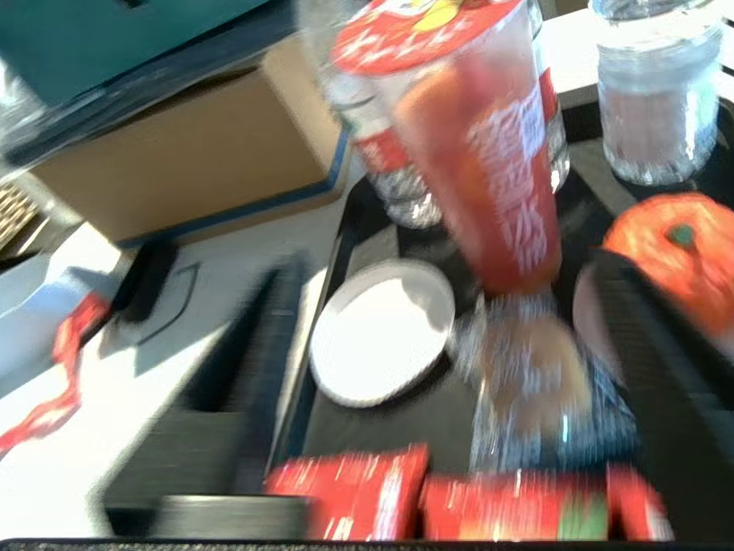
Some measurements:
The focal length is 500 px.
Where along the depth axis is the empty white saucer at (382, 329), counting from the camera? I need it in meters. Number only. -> 0.353
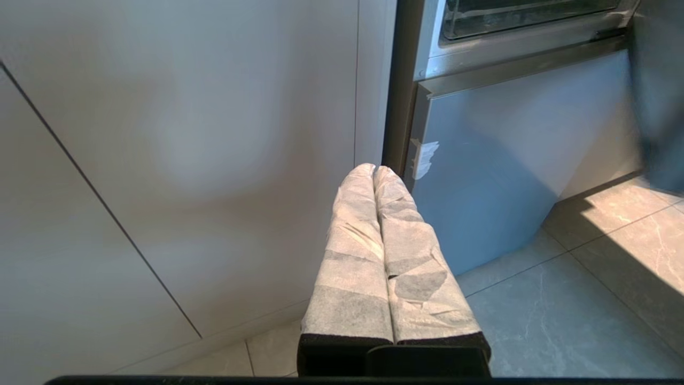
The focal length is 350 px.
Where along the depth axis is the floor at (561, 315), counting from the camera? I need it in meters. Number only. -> 1.155
